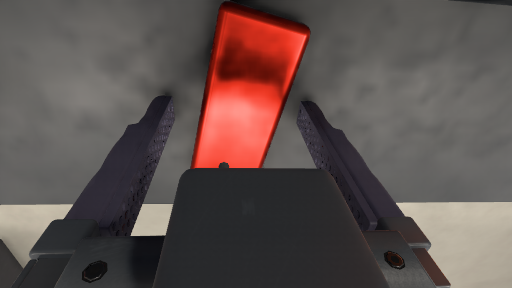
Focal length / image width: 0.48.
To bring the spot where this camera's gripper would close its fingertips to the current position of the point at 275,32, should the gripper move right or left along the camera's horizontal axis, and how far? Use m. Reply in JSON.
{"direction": "right", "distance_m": 0.022}

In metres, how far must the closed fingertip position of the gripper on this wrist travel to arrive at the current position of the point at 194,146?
0.037

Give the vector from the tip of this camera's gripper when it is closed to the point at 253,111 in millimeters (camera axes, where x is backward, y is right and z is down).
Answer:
(13, 11, 3)

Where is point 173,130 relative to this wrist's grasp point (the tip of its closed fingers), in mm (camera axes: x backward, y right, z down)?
(-6, -44, 13)

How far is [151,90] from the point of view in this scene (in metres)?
0.156

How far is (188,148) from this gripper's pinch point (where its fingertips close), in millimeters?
47

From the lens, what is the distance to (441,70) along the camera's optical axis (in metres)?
0.163

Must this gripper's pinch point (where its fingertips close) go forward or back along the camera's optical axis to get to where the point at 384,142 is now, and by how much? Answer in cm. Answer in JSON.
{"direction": "forward", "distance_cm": 2.5}

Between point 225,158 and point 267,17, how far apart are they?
0.089 m

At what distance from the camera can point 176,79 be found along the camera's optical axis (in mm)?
153

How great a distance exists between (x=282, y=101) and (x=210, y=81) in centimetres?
4.4

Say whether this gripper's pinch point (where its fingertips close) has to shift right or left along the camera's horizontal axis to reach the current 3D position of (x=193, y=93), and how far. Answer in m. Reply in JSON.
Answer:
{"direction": "left", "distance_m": 0.027}

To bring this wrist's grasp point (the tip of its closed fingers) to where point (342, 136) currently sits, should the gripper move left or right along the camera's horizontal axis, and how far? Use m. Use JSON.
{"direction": "right", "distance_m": 0.056}

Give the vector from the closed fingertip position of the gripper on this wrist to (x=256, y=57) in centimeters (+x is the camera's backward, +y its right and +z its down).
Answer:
(3.1, 1.2, -2.4)

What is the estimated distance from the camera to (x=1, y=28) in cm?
13.2

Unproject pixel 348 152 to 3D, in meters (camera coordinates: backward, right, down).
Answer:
(-0.117, 0.043, 0.004)

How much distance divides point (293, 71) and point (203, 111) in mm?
58

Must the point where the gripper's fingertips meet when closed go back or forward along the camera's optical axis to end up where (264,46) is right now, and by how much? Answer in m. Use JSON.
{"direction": "back", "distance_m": 0.033}

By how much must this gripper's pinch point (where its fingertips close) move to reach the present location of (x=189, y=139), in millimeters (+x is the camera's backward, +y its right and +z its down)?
(-10, -34, 19)

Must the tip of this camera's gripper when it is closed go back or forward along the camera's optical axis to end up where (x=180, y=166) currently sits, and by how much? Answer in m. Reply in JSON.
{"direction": "forward", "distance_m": 0.023}
